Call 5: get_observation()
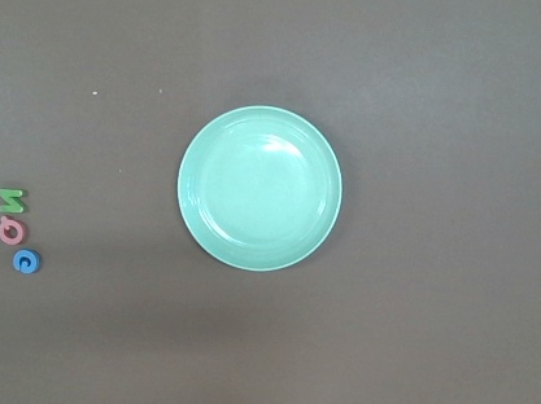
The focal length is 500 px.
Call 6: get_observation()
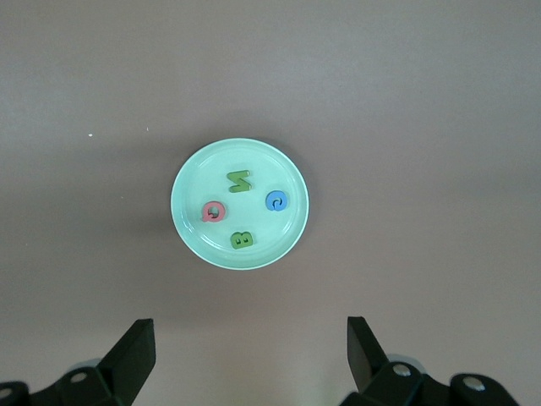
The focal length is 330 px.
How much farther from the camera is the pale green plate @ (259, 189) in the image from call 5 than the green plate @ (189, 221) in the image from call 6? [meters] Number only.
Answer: 0.138
